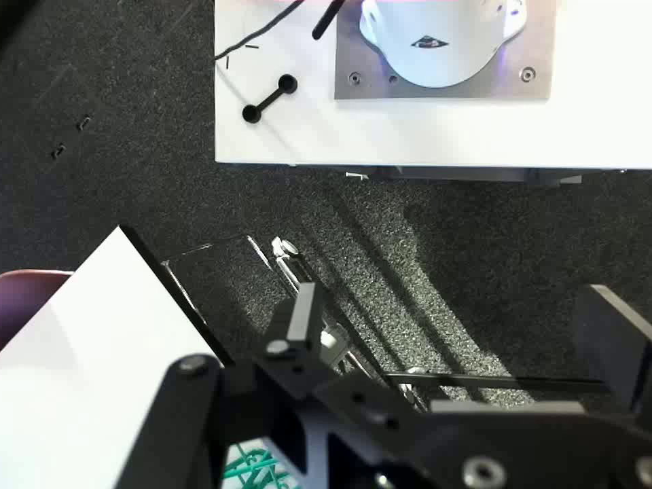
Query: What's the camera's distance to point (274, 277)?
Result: 1.50m.
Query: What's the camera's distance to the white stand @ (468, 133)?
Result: 0.61m.
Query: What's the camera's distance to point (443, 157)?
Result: 0.62m.
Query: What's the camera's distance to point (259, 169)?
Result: 1.47m.
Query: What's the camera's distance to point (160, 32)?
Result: 1.54m.
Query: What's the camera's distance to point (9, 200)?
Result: 1.81m.
